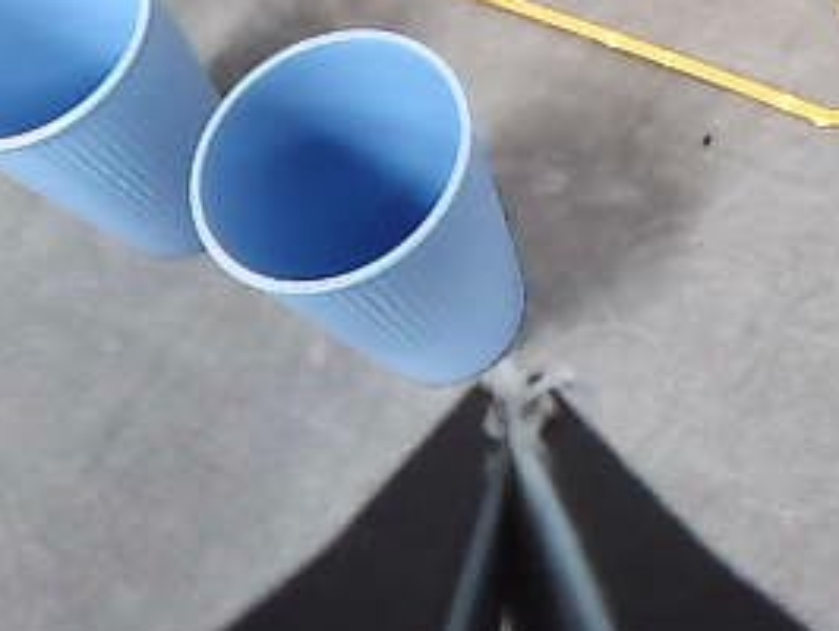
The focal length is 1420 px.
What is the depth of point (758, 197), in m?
0.469
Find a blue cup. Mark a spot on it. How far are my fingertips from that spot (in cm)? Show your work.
Where the fingertips would meet: at (525, 415), depth ≈ 13.4 cm
Blue cup: at (345, 190), depth ≈ 45.0 cm
Forward = object depth - fingertip depth = 45.0 - 13.4 = 31.6 cm
Right of the fingertips ≈ -5.7 cm
Down from the fingertips ≈ -1.0 cm
Straight-line distance = √(forward² + right² + down²) = √(31.6² + (-5.7)² + (-1.0)²) = 32.1 cm
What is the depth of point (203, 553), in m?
0.458
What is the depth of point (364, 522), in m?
0.100
